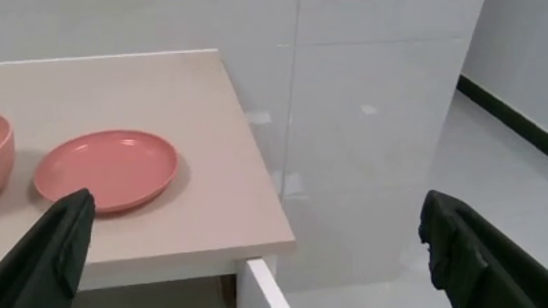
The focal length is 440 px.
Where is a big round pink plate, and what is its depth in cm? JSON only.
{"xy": [118, 162], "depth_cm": 56.8}
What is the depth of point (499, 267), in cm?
9.4
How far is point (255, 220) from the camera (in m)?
0.478
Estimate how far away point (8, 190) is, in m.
0.529
